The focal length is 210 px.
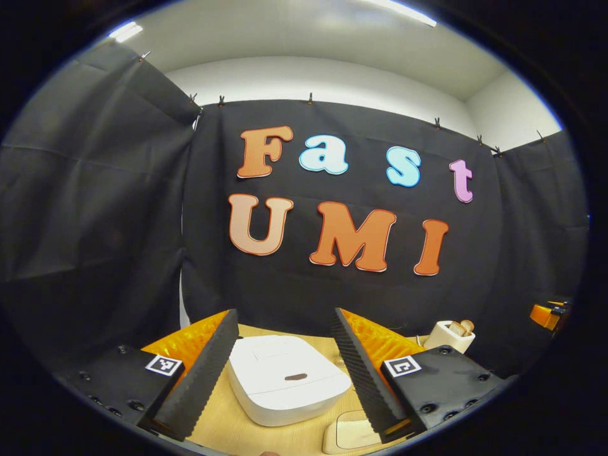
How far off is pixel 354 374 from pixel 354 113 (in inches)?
46.03

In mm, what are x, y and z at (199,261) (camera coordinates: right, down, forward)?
(-558, 207, 966)

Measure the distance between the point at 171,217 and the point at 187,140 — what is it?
0.496 metres

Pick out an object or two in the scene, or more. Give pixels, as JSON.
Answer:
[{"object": "white toaster", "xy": [449, 335]}, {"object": "small dark button", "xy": [296, 377]}]

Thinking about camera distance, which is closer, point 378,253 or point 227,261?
point 378,253

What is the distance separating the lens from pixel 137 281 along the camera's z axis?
627mm

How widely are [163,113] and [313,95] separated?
83.2 cm

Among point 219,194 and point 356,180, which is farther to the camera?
point 219,194

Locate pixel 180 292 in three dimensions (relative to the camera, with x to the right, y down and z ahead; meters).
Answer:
(-0.691, 0.420, 0.934)

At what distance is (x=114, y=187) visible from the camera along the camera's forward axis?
1.605ft

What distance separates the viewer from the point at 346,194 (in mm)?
886

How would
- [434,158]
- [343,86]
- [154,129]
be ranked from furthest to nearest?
[343,86] > [434,158] > [154,129]

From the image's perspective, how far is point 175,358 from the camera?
0.064 meters

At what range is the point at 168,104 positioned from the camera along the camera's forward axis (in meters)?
0.648

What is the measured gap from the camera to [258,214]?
0.923 meters

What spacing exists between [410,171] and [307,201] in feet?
1.786

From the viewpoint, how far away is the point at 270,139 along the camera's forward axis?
0.934m

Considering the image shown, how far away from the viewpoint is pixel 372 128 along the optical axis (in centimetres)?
89.2
